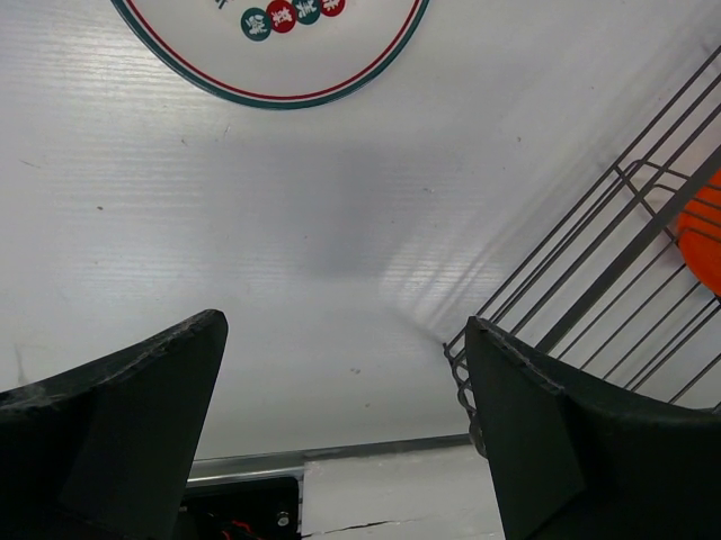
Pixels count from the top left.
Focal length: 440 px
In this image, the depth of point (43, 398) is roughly 7 centimetres.
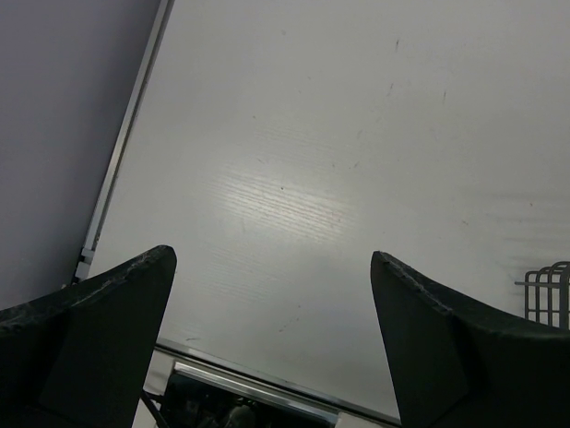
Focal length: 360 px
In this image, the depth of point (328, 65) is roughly 45 centimetres.
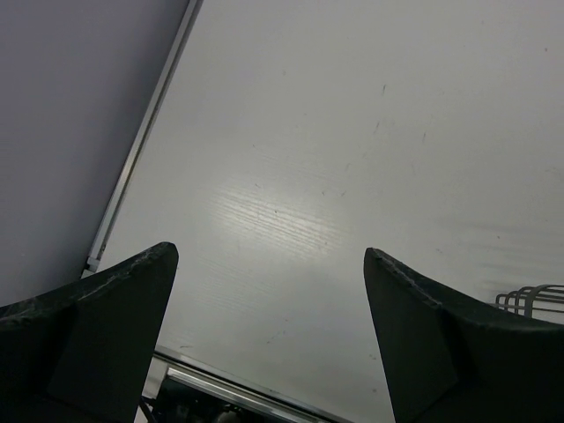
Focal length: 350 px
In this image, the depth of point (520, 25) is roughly 47 centimetres.
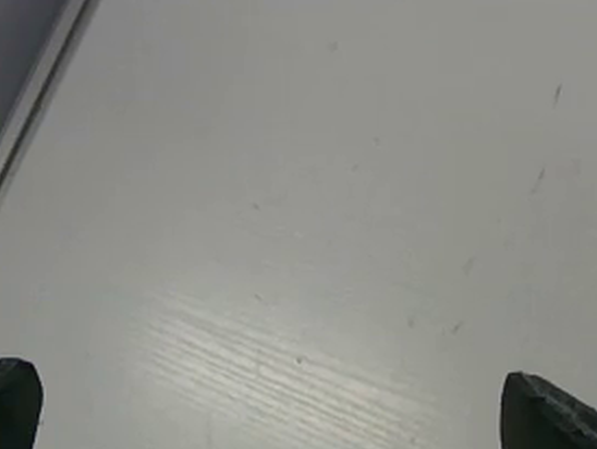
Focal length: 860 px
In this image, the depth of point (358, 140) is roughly 53 centimetres.
